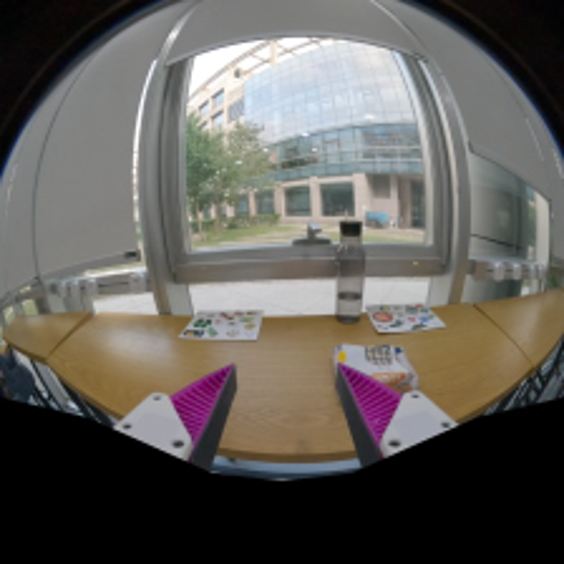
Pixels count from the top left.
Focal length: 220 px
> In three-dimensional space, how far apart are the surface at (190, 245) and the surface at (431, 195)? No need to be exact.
Close to 80 centimeters.
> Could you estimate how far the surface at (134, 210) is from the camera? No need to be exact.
Approximately 53 centimeters.
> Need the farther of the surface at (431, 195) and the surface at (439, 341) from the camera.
The surface at (431, 195), by depth.
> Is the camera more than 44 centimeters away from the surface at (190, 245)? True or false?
true
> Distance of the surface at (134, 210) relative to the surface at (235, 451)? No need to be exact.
Somewhere around 66 centimeters.
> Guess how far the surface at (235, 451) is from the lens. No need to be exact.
23 centimeters.
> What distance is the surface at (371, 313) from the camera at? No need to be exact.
57 centimeters or so.
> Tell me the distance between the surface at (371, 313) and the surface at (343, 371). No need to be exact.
Around 48 centimeters.
